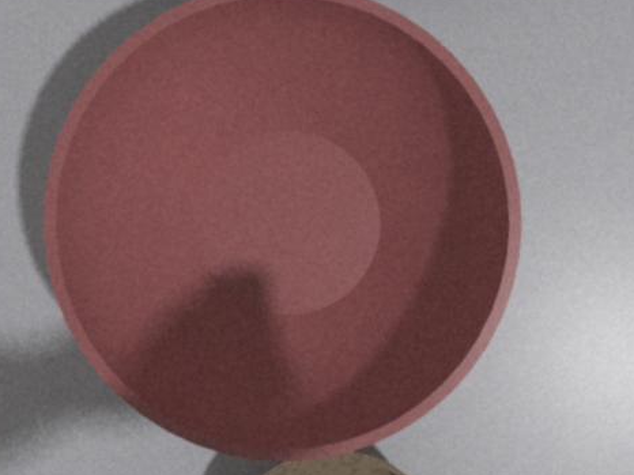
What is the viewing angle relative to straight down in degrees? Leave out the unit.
2
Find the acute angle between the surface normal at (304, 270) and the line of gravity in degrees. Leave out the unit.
0
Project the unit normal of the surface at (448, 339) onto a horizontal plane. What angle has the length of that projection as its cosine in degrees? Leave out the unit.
22
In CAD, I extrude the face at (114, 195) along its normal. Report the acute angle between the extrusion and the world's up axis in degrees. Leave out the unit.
56
